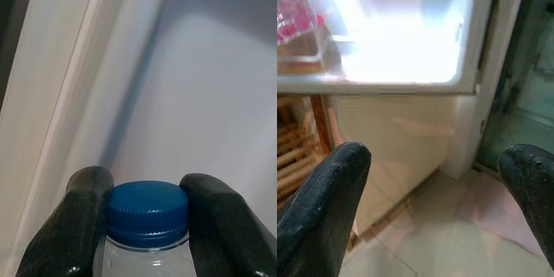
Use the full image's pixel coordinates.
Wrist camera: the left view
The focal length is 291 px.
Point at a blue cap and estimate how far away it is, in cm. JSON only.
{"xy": [148, 211], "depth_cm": 8.2}
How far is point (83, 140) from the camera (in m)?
0.135
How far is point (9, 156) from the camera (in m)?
0.157
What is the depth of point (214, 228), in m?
0.068
